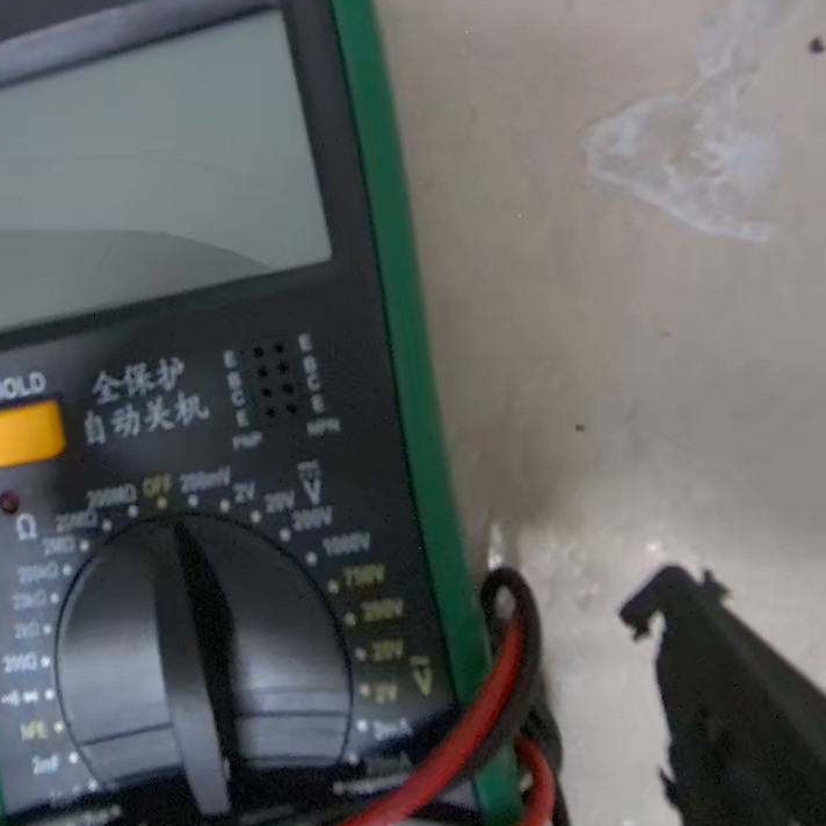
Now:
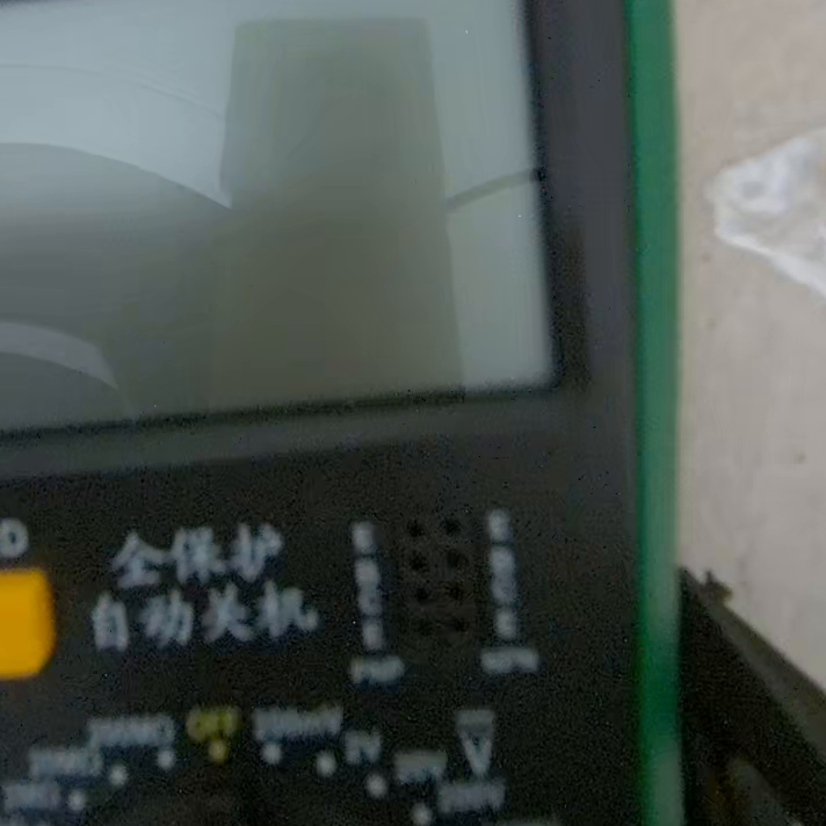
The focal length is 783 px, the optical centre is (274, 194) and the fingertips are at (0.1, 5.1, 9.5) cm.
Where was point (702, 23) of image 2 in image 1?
[566, 28]
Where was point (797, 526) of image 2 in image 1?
[670, 385]
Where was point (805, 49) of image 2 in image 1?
[640, 41]
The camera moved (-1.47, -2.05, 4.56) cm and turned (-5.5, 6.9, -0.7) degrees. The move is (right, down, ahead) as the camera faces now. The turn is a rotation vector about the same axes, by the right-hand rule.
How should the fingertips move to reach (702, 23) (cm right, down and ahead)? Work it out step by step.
In image 1: (566, 28)
Lens distortion: small
With the camera's turn undone = (566, 28) rotated by (5.5, -6.9, 0.7) degrees = (471, -42)
Parallax in x = 471 - 702 = -231 px
Pixels from centre = 471 - 274 = 197 px
Depth = (focal length · move right - pixels from centre · move ahead) / parallax = (783 · (-1.47) - 197 · 4.56) / (-231) = (-1151.01 - 898.32) / (-231) = -2049.33 / (-231) = 8.9 cm
Right of the camera = (x - centre x) · depth / focal length = (702 - 274) · 8.9 / 783 = 4.9 cm
Down from the camera = (y - centre y) · depth / focal length = (23 - 194) · 8.9 / 783 = -1.9 cm
From the fingertips = (right, down, depth) - fingertips = (4.9, -1.9, 8.9) - (0.1, 5.1, 9.5) = (4.8, -7.0, -0.6) cm
Between the fingers? no
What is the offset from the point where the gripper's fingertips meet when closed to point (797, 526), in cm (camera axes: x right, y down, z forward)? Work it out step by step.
In image 1: (670, 385)
Lens distortion: small
With the camera's turn undone = (670, 385) rotated by (5.5, -6.9, 0.7) degrees = (550, 303)
Parallax in x = 550 - 797 = -247 px
Pixels from centre = 550 - 274 = 276 px
Depth = (focal length · move right - pixels from centre · move ahead) / parallax = (783 · (-1.47) - 276 · 4.56) / (-247) = (-1151.01 - 1258.56) / (-247) = -2409.57 / (-247) = 9.8 cm
Right of the camera ≈ 6.5 cm
Down from the camera ≈ 3.9 cm
From the fingertips = (right, down, depth) - fingertips = (6.5, 3.9, 9.8) - (0.1, 5.1, 9.5) = (6.4, -1.2, 0.3) cm
Between the fingers? no
